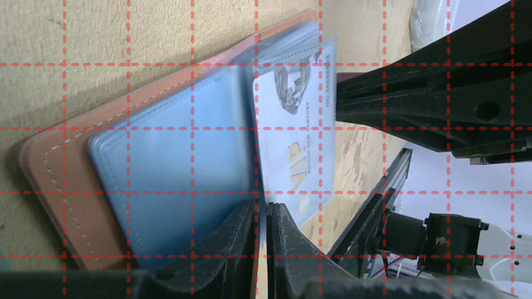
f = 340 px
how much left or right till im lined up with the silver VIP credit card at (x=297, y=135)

1.5 cm to the right.

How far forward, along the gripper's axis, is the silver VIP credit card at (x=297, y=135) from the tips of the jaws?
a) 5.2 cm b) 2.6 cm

b) 2.6 cm

